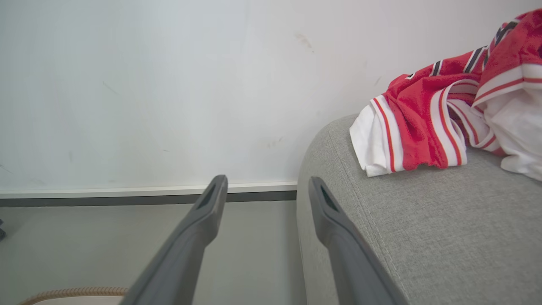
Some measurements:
### Give an estimate of the distance between the spot at pixel (258, 255) and the spot at pixel (234, 173). I need it in centimetres.
23.0

### Distance of the spot at pixel (91, 192) from the lens in centimetres?
61.3

### Figure out whether the spot at pixel (356, 186) or the spot at pixel (266, 105) is nearer the camera.
spot at pixel (356, 186)

### Is the spot at pixel (419, 179) more in the foreground than the spot at pixel (258, 255)? Answer yes or no.
yes

### Camera-to-spot at pixel (234, 173) range in centimetres?
58.5

### How far into the scene is the spot at pixel (436, 136), counting from the camera in centimetres?
19.6

### What's the as-the-crow-flies distance from the spot at pixel (419, 179) to the spot at pixel (436, 136) in centimetres?
4.8

